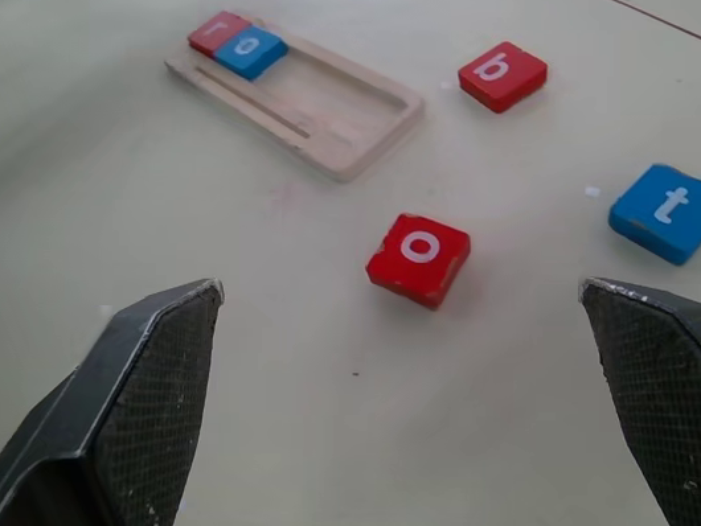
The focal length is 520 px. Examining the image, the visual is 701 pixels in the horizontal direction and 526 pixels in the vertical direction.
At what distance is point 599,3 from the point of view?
25.1cm

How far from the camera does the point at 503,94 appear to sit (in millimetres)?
226

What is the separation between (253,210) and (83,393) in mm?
178

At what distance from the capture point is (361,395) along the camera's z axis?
176 millimetres

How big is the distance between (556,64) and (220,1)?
0.732ft

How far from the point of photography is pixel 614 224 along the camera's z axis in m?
0.18

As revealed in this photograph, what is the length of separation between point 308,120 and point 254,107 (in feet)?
0.12

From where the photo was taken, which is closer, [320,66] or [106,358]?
[106,358]

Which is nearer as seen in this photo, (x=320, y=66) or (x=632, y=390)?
(x=632, y=390)

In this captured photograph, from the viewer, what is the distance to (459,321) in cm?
17.8

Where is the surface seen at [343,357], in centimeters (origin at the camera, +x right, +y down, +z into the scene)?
(-0.3, 3.3, 18.5)

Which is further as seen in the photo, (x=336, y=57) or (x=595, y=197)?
(x=336, y=57)

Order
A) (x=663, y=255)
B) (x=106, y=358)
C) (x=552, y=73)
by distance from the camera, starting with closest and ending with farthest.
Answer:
(x=106, y=358) → (x=663, y=255) → (x=552, y=73)

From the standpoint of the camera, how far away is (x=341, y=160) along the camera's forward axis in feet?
0.76

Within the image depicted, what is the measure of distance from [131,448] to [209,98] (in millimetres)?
259

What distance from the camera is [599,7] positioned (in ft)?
0.82

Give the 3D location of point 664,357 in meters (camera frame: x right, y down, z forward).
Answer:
(0.046, 0.014, 0.074)

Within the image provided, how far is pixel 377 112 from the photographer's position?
246 millimetres

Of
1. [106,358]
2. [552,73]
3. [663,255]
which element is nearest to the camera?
[106,358]

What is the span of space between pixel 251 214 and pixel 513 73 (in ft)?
0.44

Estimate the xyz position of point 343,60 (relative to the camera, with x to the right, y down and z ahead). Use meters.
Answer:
(-0.004, -0.106, 0.271)

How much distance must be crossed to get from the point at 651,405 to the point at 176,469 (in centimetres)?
7.2

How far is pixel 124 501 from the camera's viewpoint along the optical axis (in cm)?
6.1
